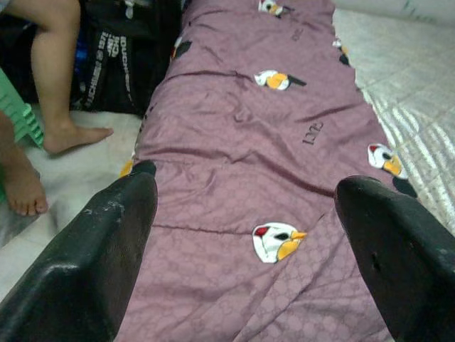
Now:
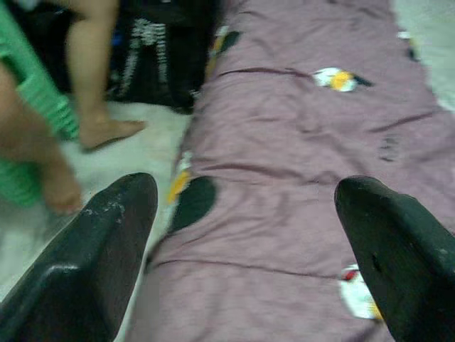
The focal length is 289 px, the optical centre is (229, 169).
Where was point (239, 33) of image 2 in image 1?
[190, 43]
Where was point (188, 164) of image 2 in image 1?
[134, 153]
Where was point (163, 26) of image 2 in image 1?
[124, 39]
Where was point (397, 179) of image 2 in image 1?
[315, 157]
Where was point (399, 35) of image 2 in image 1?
[333, 44]
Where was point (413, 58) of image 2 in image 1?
[344, 63]
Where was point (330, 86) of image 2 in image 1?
[267, 85]
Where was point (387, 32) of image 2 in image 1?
[324, 41]
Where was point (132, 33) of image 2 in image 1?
[97, 46]
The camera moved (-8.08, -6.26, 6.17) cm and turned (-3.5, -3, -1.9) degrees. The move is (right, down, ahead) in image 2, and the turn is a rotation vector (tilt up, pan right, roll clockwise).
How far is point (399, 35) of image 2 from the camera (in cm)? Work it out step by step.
In image 1: (333, 44)
Lens distortion: small
Without the rotation = (333, 44) rotated by (3.5, 3, 1.9) degrees = (358, 23)
Disparity in x = 358 - 399 = -41 px
Pixels from centre = 358 - 229 = 129 px
Depth = (focal length · move right - pixels from centre · move ahead) / disparity = (289 · (-8.08) - 129 · 6.17) / (-41) = (-2335.12 - 795.93) / (-41) = -3131.05 / (-41) = 76.4 cm
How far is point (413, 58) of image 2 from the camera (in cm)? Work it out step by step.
In image 1: (344, 63)
Lens distortion: small
Without the rotation = (344, 63) rotated by (3.5, 3, 1.9) degrees = (369, 44)
Disparity in x = 369 - 413 = -44 px
Pixels from centre = 369 - 229 = 140 px
Depth = (focal length · move right - pixels from centre · move ahead) / disparity = (289 · (-8.08) - 140 · 6.17) / (-44) = (-2335.12 - 863.8) / (-44) = -3198.92 / (-44) = 72.7 cm
